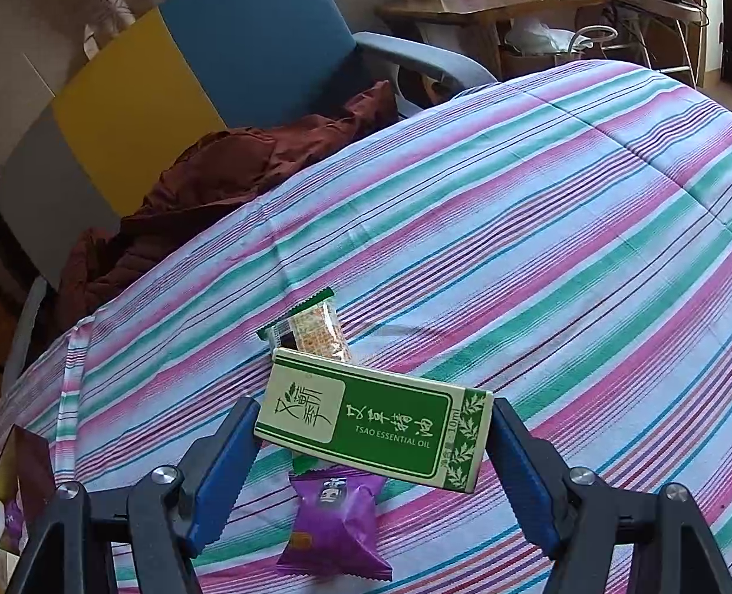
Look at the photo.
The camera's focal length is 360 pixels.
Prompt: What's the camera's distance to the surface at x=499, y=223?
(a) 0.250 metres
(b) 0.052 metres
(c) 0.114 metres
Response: (a)

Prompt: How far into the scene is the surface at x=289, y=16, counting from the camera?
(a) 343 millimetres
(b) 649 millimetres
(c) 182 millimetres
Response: (b)

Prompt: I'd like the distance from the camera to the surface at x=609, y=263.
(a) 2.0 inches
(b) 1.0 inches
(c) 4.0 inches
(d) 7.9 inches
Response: (d)

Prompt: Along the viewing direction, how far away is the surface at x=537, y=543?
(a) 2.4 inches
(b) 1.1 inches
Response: (a)

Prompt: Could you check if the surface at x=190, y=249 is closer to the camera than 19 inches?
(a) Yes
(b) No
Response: (a)

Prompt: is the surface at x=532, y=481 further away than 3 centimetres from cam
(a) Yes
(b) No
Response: (a)

